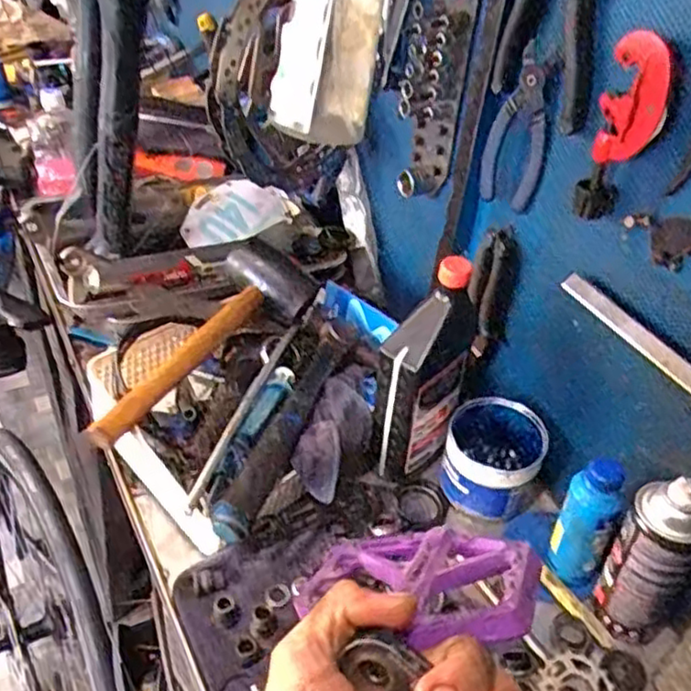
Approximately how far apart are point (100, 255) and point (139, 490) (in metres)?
0.291

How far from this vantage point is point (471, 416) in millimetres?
769

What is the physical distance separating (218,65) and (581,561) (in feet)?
1.777

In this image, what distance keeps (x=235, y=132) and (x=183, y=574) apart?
16.29 inches

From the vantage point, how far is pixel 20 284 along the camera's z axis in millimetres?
1188

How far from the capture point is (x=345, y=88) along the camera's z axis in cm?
47.8

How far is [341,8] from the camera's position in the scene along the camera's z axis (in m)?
0.442

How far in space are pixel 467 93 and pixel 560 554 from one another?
479 millimetres

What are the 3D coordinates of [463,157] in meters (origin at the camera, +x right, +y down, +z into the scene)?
(0.128, -0.205, 0.766)

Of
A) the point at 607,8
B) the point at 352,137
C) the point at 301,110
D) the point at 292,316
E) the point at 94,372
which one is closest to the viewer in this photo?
the point at 301,110

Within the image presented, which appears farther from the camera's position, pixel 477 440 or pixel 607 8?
pixel 477 440

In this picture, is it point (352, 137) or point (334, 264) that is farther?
point (334, 264)

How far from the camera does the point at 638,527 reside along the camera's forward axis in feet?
1.947

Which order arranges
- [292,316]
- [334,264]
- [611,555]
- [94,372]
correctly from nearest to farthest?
[611,555] < [94,372] < [292,316] < [334,264]

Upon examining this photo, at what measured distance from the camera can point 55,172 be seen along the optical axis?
3.509 feet

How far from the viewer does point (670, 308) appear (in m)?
0.575

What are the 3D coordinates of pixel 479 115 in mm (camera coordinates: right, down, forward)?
(134, -231, 703)

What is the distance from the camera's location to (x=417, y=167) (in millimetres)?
847

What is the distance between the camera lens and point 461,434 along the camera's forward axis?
0.785 meters

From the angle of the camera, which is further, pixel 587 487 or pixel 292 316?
pixel 292 316

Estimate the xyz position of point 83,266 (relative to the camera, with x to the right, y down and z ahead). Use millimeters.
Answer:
(-294, -89, 790)

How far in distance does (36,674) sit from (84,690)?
8.6 cm

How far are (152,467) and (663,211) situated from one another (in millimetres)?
517
